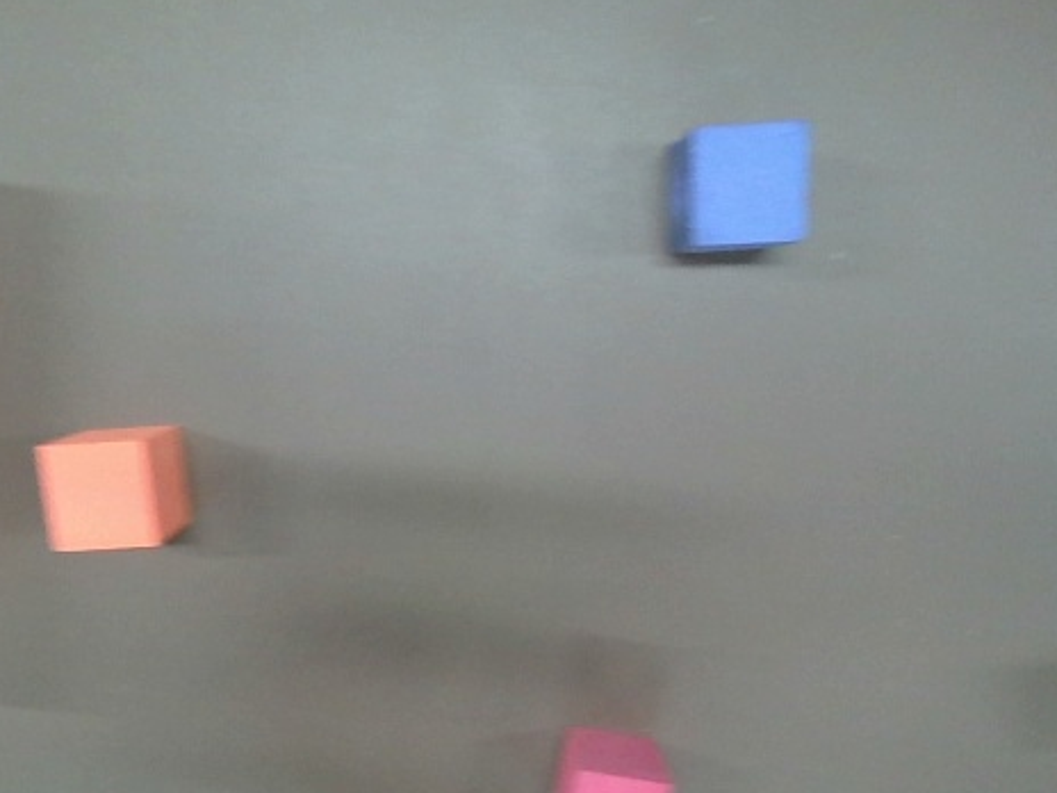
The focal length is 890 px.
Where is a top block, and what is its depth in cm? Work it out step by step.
Location: (741, 176)
Opposite edges: (672, 190), (809, 184)
Size in the image = sqrt((809 - 672)^2 + (190 - 184)^2) = 137 px
True size: about 6.9 cm
Distance from the camera = focal length * true size / size in the image = 890 * 6.9 / 137 = 44.8 cm
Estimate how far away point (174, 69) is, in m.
0.500
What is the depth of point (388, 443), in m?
0.552
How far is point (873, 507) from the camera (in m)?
0.554
